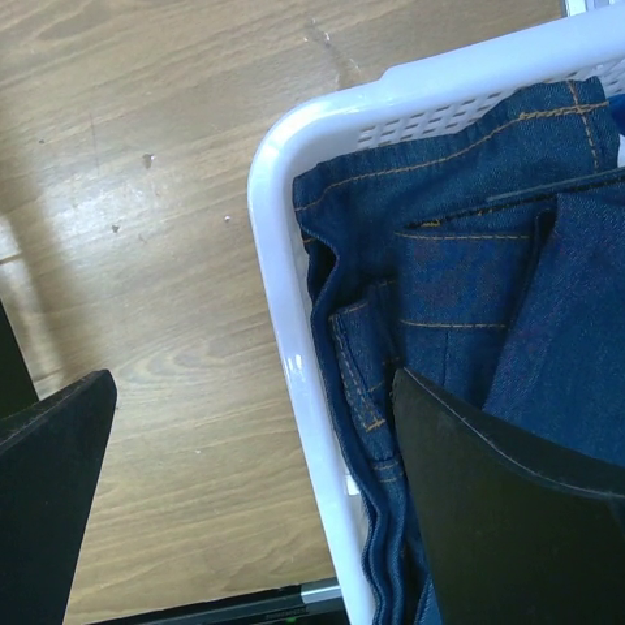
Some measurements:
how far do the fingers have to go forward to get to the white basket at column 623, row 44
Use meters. 0.11 meters
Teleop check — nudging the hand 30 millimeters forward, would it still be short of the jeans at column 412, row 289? yes
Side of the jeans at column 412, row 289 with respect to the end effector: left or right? right
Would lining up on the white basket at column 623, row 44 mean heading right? yes
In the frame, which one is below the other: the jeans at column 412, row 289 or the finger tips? the finger tips
